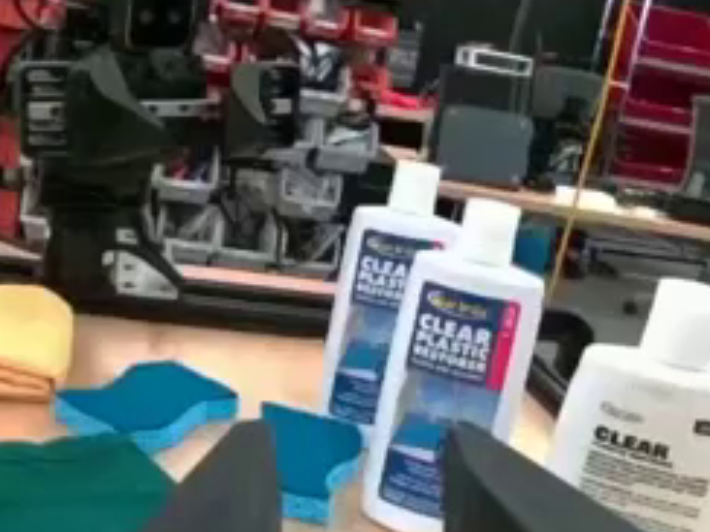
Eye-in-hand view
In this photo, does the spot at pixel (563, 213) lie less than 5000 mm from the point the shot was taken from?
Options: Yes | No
Yes
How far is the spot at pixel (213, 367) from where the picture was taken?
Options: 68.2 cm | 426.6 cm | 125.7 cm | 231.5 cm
68.2 cm
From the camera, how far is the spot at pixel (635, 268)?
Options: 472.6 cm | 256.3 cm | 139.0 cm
472.6 cm
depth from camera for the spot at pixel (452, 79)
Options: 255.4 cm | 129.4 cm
255.4 cm
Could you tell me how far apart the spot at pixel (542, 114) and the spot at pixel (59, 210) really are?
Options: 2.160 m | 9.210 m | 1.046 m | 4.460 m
2.160 m
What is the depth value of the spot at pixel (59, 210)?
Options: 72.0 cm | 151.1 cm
72.0 cm
